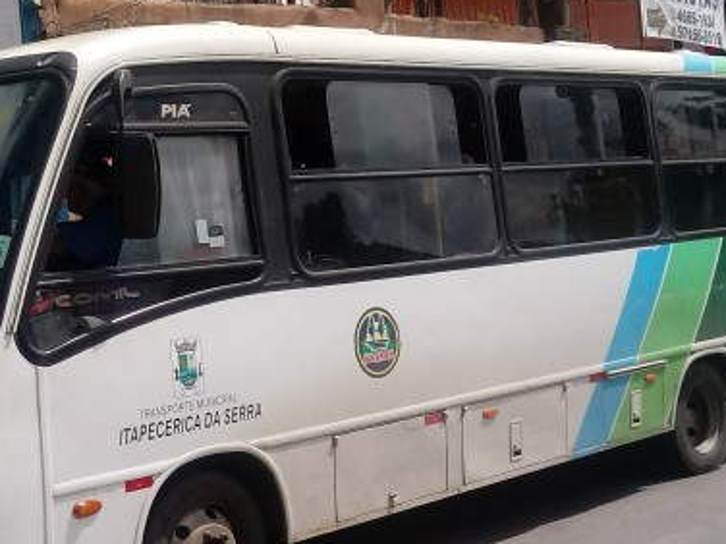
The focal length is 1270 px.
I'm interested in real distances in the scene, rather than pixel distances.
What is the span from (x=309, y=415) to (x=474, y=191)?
185cm

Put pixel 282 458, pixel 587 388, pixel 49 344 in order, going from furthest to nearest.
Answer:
pixel 587 388 → pixel 282 458 → pixel 49 344

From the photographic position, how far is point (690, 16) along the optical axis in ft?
67.9

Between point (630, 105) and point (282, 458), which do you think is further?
point (630, 105)

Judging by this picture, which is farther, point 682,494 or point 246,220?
point 682,494

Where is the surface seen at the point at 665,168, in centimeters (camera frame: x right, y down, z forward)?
(205, -70, 878)

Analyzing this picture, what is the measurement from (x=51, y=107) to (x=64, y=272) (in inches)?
27.7

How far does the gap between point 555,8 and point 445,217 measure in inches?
359

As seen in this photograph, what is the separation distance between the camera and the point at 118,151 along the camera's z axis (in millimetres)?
5277

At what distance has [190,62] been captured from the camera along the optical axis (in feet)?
19.2

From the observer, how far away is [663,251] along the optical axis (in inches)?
339

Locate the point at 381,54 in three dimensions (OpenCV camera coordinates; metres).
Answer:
(0.10, -1.16, 6.79)

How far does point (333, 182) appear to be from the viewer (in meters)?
6.46

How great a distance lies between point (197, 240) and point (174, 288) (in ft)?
0.97

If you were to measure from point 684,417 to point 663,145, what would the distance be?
188cm

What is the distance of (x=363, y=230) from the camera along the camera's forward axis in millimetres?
6594

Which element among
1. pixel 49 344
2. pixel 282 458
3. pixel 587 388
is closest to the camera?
pixel 49 344

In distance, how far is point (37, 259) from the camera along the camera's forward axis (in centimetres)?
510

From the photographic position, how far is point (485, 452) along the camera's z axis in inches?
282

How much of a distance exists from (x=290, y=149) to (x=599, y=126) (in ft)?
9.12

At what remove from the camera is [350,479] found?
635 centimetres

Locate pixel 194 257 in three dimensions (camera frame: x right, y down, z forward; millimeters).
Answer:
(-766, -66, 5751)
